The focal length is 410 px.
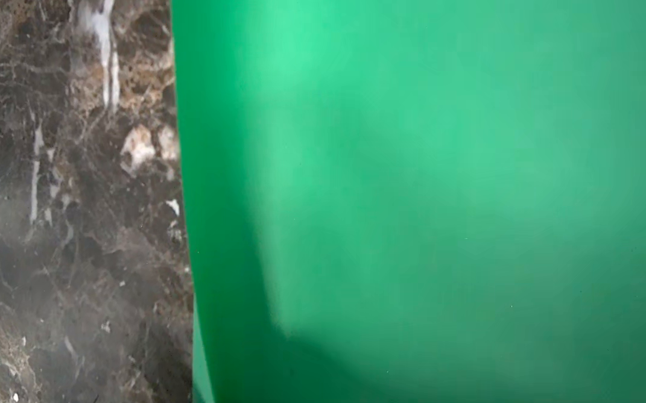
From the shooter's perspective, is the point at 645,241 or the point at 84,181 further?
the point at 84,181

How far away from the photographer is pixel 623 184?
67mm

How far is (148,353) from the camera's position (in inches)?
4.50

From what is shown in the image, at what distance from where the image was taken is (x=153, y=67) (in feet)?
0.348

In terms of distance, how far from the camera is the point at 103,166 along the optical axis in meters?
0.120

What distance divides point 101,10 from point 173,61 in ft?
0.133

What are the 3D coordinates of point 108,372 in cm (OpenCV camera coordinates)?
(-7.2, 5.4, 12.5)

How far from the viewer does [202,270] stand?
0.337 ft

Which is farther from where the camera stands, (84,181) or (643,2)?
(84,181)

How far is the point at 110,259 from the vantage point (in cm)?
12.1

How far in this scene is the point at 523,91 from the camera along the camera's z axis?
0.228ft

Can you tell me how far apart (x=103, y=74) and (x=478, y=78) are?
10.6cm

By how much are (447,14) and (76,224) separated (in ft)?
0.416

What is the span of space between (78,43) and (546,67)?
0.131m

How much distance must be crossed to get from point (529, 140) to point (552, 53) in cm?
1.2

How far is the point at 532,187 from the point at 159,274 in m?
0.089

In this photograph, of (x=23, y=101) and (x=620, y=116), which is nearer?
(x=620, y=116)

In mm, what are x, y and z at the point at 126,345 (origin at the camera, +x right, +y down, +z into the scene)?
(-63, 43, 120)

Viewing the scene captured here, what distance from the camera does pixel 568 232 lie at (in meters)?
0.070

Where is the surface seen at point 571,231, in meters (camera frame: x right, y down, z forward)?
(0.034, 0.004, 0.070)

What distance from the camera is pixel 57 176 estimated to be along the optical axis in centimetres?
13.5
